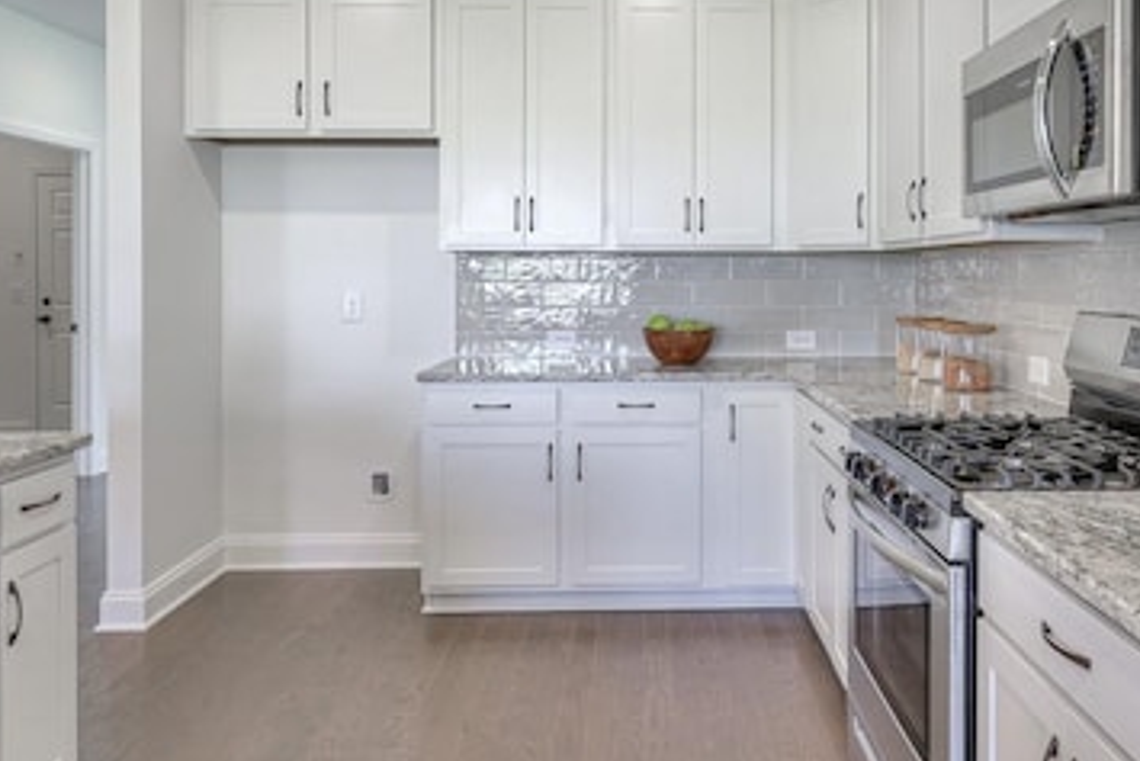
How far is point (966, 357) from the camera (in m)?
2.971
